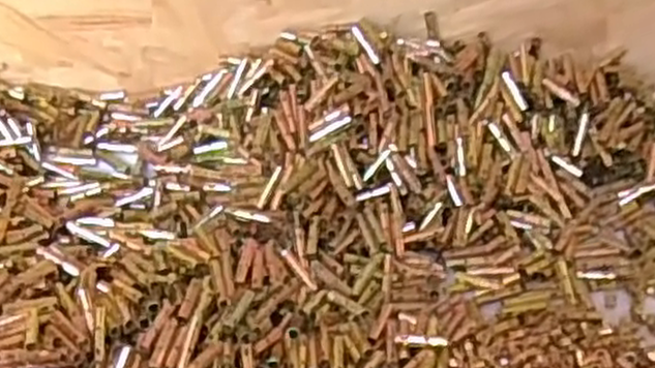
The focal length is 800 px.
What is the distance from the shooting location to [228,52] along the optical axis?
0.771 m

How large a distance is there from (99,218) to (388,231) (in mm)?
249

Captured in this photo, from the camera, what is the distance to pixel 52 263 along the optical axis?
62.5 centimetres

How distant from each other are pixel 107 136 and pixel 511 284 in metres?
0.401

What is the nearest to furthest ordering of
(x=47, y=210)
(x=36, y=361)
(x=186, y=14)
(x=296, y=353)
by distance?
1. (x=36, y=361)
2. (x=296, y=353)
3. (x=47, y=210)
4. (x=186, y=14)

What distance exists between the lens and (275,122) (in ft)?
2.324

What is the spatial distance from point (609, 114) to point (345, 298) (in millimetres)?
336

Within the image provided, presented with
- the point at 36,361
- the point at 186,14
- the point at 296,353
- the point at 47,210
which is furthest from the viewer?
the point at 186,14

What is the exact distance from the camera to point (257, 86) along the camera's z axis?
732 mm

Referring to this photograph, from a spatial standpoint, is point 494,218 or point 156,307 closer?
point 156,307

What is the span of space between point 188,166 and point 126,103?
10.7 cm

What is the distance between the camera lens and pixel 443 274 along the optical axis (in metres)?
0.670

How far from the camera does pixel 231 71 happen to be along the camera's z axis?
0.760 m

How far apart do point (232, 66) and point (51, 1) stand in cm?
17.4

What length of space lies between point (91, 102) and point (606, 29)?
0.509 m

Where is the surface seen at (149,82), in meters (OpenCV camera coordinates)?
(-0.175, -0.100, 0.783)

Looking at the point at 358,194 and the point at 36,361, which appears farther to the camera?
the point at 358,194

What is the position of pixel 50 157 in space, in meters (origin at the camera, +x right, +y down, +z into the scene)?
(-0.262, -0.025, 0.748)

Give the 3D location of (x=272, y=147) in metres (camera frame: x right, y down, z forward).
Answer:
(-0.048, -0.032, 0.695)

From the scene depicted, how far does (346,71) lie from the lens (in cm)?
72.8

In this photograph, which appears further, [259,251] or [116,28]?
[116,28]

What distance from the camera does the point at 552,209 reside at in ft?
2.378

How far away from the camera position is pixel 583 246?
71.4 centimetres
